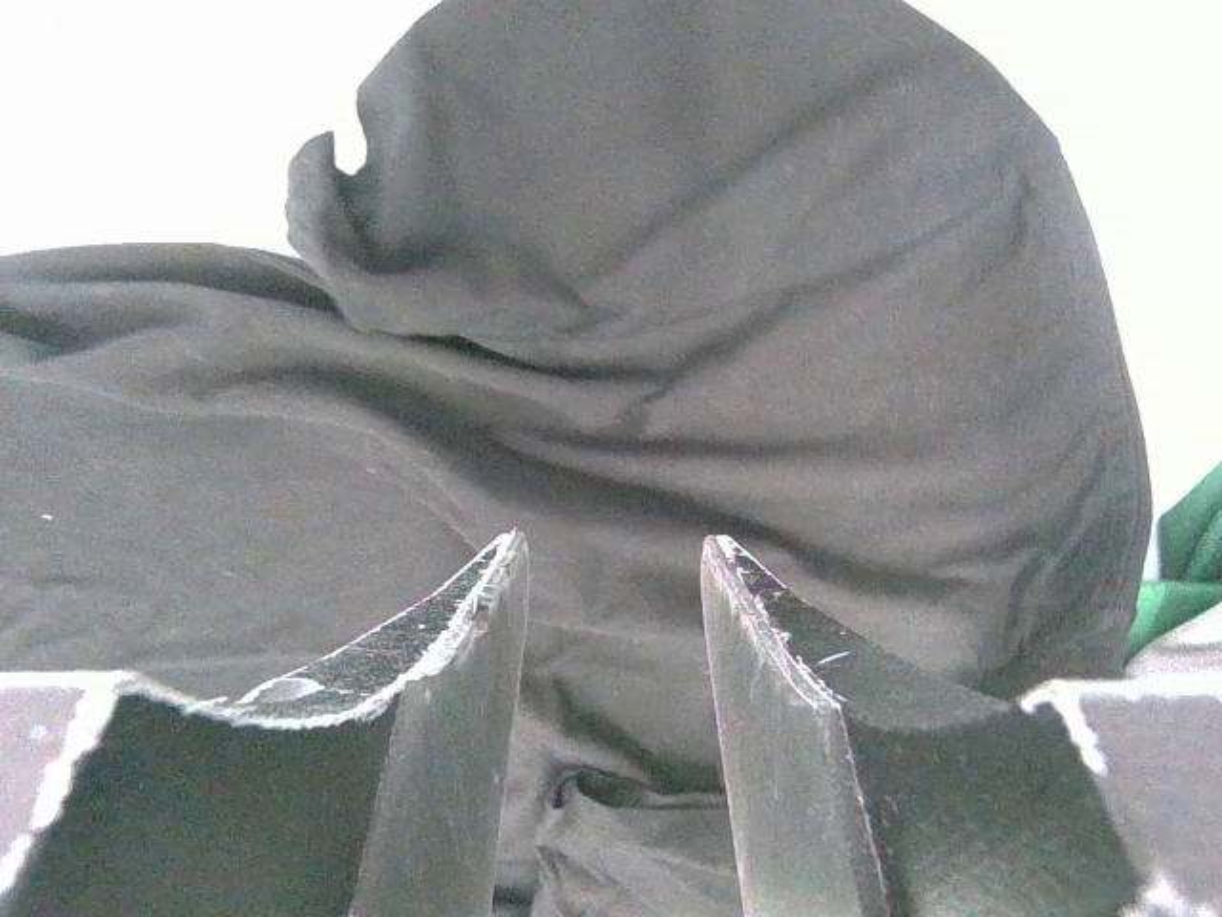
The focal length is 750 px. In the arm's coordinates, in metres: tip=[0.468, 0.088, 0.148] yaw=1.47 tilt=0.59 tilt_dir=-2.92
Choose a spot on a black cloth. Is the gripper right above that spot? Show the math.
Black cloth: at (669, 276)
Going straight down, the gripper lands at: (690, 402)
Error right in the image ≈ -0.007 m
Error up in the image ≈ 0.042 m
Image right, in the arm's axes = (cos(yaw), sin(yaw)) = (cos(1.47), sin(1.47)) = (0.101, 0.995)
Image up, in the arm's axes = (-sin(yaw), cos(yaw)) = (-0.995, 0.101)
Move = error right × image right + error up × image up = -0.007 × (0.101, 0.995) + 0.042 × (-0.995, 0.101) = (-0.042, -0.003) m
Target = tip + move = (0.468, 0.088) + (-0.042, -0.003) = (0.426, 0.085) m
Distance to move = √((-0.042)² + (-0.003)²) = 0.042 m
Lined up (within 0.02 m)? 0.042 ≥ 0.02, so no
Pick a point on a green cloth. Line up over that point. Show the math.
Green cloth: at (1186, 591)
Going straight down, the gripper lands at: (690, 402)
Error right in the image ≈ 0.160 m
Error up in the image ≈ -0.050 m
Image right, in the arm's axes = (cos(yaw), sin(yaw)) = (cos(1.47), sin(1.47)) = (0.101, 0.995)
Image up, in the arm's axes = (-sin(yaw), cos(yaw)) = (-0.995, 0.101)
Move = error right × image right + error up × image up = 0.160 × (0.101, 0.995) + (-0.050) × (-0.995, 0.101) = (0.066, 0.154) m
Target = tip + move = (0.468, 0.088) + (0.066, 0.154) = (0.534, 0.242) m
Distance to move = √(0.066² + 0.154²) = 0.168 m
Lined up to begin with (within 0.02 m)? 0.168 ≥ 0.02, so no
